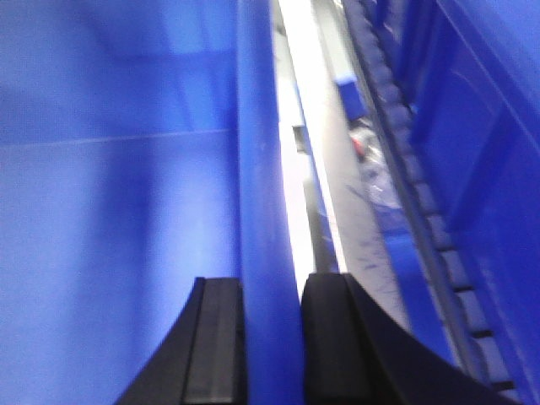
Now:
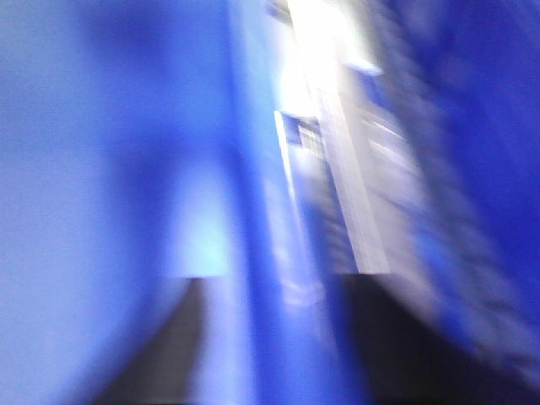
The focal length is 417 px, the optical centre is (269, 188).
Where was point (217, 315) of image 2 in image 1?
[173, 279]
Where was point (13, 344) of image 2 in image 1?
out of view
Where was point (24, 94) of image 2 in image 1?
out of view
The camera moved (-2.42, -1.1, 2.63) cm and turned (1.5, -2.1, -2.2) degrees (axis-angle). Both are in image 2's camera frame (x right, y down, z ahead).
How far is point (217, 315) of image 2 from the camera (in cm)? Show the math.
Match in image 1: (173, 279)
Lens distortion: small
Without the rotation = (173, 279) rotated by (-1.5, 2.1, 2.2) degrees = (185, 286)
Disparity in x = 185 - 217 = -32 px
Pixels from centre = 185 - 269 = -84 px
Depth = (focal length * move right - pixels from centre * move ahead) / disparity = (417 * (-2.42) - (-84) * 2.63) / (-32) = (-1009.14 - (-220.92)) / (-32) = -788.22 / (-32) = 24.6 cm
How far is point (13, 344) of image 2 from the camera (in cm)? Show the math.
Match in image 1: out of view, so can't triangulate
Estimated depth: about 25.4 cm
